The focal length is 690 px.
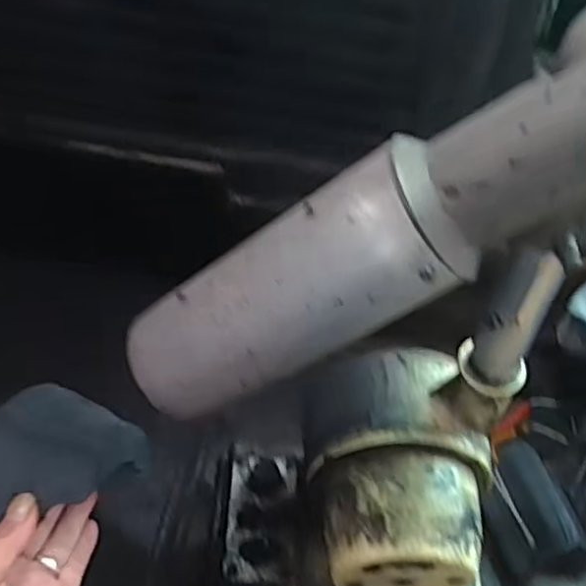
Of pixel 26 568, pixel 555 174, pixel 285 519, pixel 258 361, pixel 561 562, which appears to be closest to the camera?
pixel 555 174

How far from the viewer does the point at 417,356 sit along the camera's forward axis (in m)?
0.460

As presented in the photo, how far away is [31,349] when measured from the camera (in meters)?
0.949

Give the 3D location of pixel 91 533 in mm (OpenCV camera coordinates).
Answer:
(-129, 155, 444)

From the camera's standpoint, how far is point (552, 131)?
246 mm

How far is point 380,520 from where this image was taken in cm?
40.1

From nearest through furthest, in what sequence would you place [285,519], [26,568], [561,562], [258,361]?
[258,361] → [26,568] → [285,519] → [561,562]

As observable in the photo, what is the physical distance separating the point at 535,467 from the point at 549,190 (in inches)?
15.24

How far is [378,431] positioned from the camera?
422 mm

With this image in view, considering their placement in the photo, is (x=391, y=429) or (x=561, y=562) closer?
(x=391, y=429)

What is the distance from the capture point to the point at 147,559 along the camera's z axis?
0.558 meters

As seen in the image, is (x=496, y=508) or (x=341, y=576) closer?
(x=341, y=576)

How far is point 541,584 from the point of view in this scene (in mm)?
567

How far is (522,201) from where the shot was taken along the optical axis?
260mm

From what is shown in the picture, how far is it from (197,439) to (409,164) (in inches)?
16.71

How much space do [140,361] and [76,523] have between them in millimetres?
159

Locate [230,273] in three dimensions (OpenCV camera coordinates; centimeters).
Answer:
(-2.9, -0.9, 32.2)

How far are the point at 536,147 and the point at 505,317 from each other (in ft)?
0.472

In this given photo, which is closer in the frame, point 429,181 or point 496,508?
point 429,181

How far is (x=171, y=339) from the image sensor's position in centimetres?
32.5

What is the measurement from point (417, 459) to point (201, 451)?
263mm

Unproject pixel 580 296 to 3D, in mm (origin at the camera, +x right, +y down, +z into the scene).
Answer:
(237, 3, 562)

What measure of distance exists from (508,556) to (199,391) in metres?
0.372
